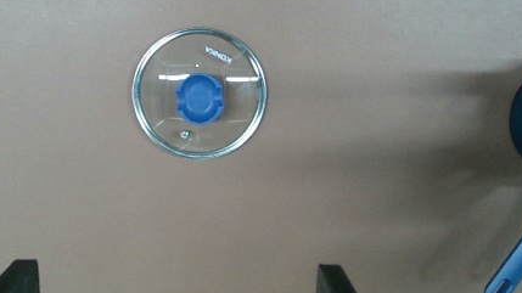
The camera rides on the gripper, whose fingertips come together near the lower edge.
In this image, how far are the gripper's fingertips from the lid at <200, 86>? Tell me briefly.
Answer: 41 cm away.
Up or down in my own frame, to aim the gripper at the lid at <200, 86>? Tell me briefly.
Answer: Go up.
